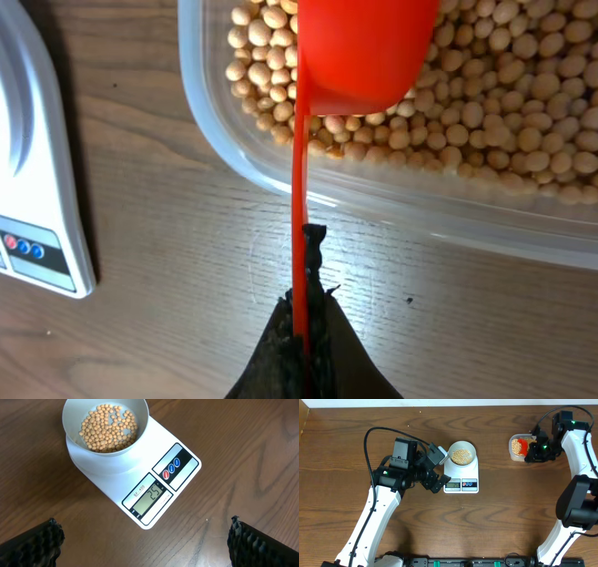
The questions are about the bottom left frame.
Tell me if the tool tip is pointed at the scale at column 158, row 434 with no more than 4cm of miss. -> yep
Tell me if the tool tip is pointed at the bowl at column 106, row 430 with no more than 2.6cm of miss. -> nope
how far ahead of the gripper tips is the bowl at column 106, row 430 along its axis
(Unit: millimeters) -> 211mm
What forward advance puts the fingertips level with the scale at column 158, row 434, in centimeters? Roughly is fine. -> 24cm
